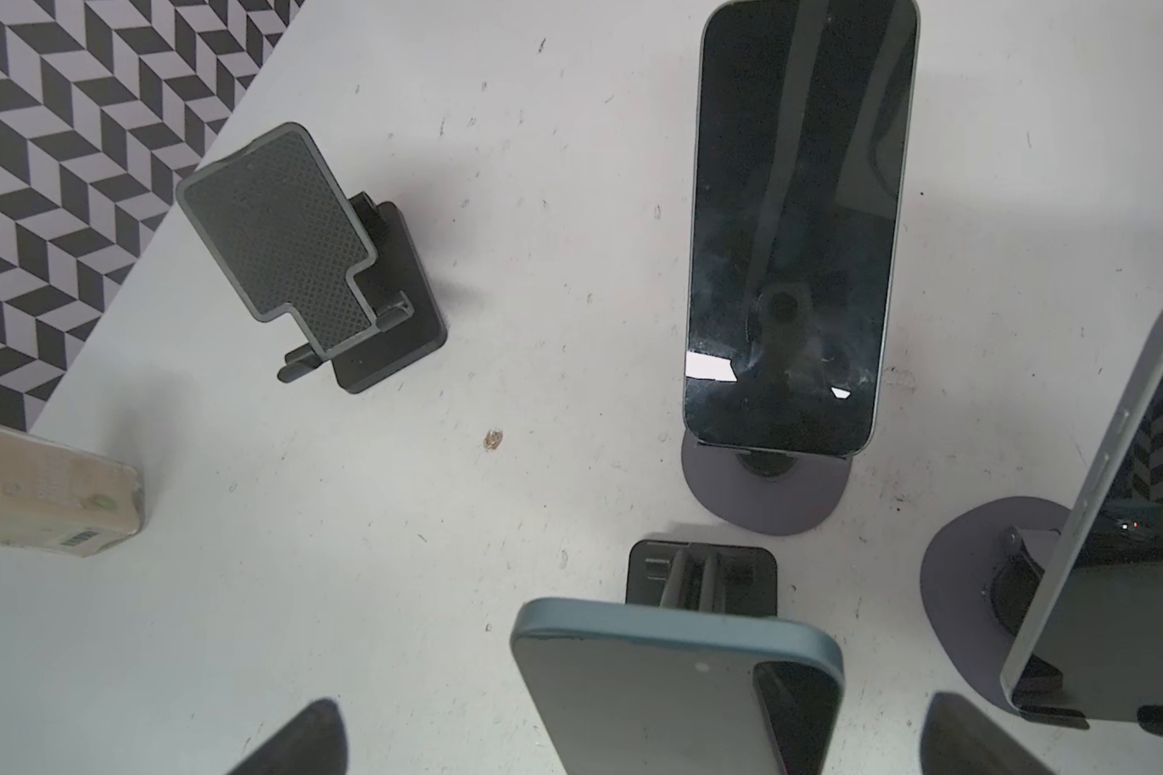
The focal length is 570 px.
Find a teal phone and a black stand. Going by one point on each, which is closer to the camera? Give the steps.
Teal phone: at (687, 704), depth ≈ 12.8 cm
Black stand: at (404, 301), depth ≈ 30.3 cm
Depths: 12.8 < 30.3
Closer: teal phone
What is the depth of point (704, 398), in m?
0.211
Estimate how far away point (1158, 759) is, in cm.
21.6
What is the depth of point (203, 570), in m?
0.320
